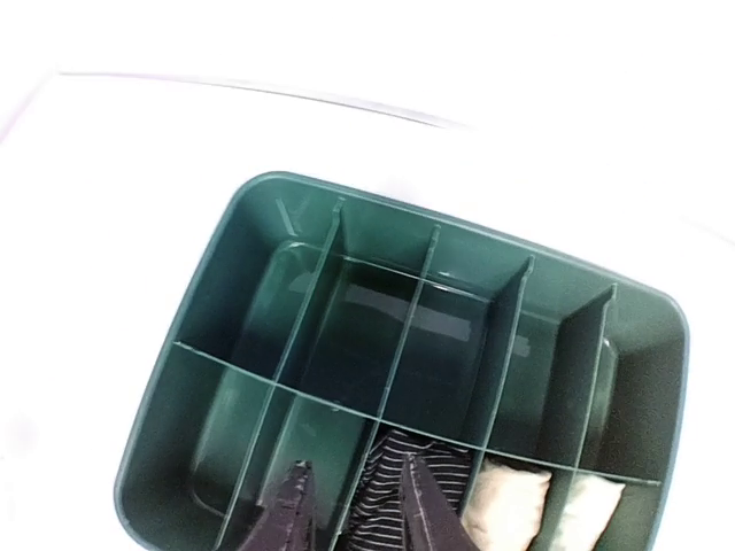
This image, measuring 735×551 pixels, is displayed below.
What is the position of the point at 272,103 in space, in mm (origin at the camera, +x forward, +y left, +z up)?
(366, 87, 174)

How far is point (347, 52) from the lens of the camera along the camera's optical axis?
0.317 meters

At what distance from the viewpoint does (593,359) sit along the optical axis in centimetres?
21.4

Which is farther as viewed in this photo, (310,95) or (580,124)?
(310,95)

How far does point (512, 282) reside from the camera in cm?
24.2

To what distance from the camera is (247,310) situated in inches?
11.14

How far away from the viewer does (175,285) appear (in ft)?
0.982

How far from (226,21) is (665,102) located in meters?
0.402

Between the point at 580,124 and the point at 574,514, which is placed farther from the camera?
the point at 580,124

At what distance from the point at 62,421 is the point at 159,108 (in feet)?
1.094

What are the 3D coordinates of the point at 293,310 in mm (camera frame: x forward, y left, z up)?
(290, 49, -25)

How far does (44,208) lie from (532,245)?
46.5 centimetres

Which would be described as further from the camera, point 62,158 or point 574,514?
point 62,158

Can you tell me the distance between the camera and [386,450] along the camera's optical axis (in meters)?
0.201

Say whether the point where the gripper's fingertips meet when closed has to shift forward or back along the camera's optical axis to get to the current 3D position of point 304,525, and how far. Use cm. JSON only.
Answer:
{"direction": "back", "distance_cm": 2.7}

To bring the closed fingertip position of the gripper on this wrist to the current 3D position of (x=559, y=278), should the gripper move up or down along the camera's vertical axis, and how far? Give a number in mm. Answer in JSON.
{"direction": "up", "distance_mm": 51}

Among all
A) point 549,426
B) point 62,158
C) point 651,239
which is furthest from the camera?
point 62,158

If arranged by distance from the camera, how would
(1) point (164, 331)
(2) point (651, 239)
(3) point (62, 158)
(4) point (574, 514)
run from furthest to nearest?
(3) point (62, 158) > (2) point (651, 239) > (1) point (164, 331) > (4) point (574, 514)

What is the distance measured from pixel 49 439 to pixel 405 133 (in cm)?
42.8

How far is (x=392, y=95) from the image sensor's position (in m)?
0.350

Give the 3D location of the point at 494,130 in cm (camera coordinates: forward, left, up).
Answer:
(34.4, -12.9, 13.9)

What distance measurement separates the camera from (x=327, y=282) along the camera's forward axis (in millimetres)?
277

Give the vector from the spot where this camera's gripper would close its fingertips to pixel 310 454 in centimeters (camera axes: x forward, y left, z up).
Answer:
(15.8, 3.3, -7.0)

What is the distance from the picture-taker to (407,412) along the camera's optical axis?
26.0 cm

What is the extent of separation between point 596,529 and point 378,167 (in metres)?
0.324

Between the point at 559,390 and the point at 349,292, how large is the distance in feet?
0.554

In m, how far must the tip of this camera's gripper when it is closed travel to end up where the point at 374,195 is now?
0.163
